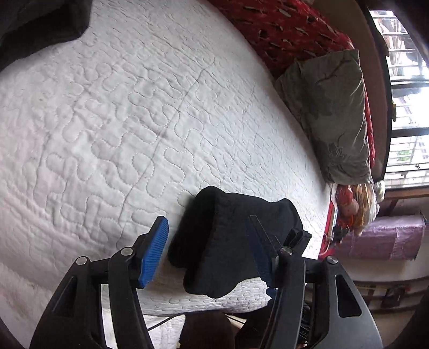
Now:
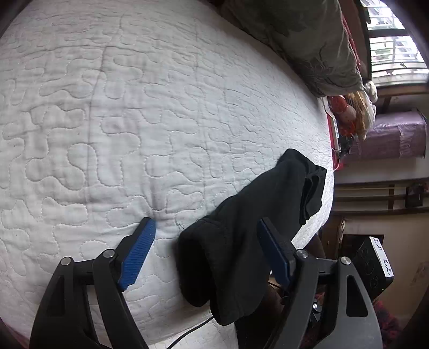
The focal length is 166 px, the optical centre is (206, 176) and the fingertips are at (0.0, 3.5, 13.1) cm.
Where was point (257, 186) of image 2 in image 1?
[253, 200]
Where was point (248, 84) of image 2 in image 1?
[272, 139]
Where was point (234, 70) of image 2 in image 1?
[266, 125]
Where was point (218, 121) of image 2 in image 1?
[245, 149]
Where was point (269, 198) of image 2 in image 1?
[261, 215]
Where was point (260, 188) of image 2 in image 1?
[257, 204]
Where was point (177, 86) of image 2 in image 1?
[231, 116]
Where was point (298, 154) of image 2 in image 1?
[291, 205]
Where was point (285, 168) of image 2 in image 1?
[277, 206]
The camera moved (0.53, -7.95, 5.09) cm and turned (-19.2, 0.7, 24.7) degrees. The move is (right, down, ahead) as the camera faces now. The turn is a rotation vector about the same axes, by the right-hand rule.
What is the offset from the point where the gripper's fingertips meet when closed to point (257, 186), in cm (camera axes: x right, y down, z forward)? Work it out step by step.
In image 1: (253, 200)
Lens distortion: small
Without the rotation = (253, 200) rotated by (19.2, -0.7, -24.7) degrees = (246, 123)
Parallax in y = 123 - 186 = -63 px
Pixels from centre = 123 - 176 = -53 px
Depth = (focal length * move down - pixels from centre * move ahead) / parallax = (166 * (-7.95) - (-53) * 5.09) / (-63) = (-1319.7 - (-269.77)) / (-63) = -1049.93 / (-63) = 16.7 cm
Right of the camera ~ 5.3 cm
Down from the camera ~ 1.1 cm
Offset = (right, down, depth) - fingertips = (5.3, 1.1, 16.7) - (0.0, 3.5, 13.1) = (5.3, -2.4, 3.6) cm
Between the fingers? no
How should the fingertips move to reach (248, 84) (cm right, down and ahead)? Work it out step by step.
In image 1: (272, 139)
Lens distortion: too large to triangulate
Depth ~ 20.5 cm
Right of the camera ~ 6.1 cm
Down from the camera ~ -13.1 cm
Offset = (right, down, depth) - fingertips = (6.1, -13.1, 20.5) - (0.0, 3.5, 13.1) = (6.1, -16.6, 7.4) cm
Between the fingers? no
